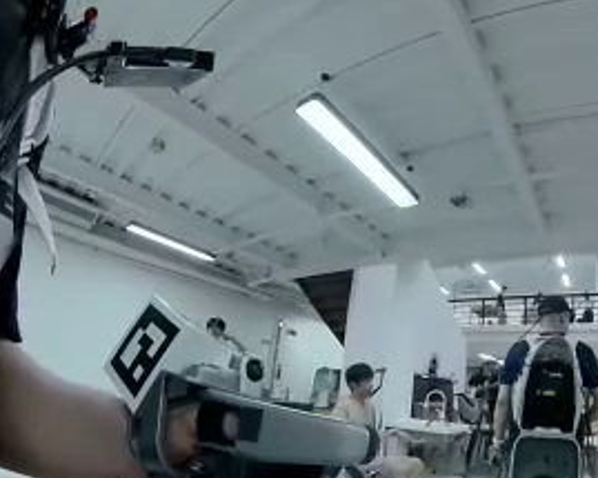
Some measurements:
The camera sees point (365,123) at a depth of 2.5m.
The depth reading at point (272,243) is 5.1m.
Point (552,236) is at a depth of 2.6m.
